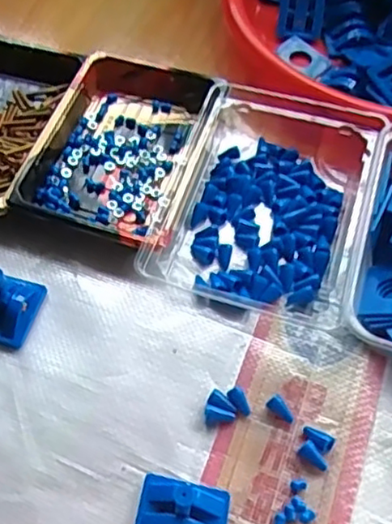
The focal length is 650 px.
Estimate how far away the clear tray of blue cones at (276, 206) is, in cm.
42.6
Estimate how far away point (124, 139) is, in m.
0.447
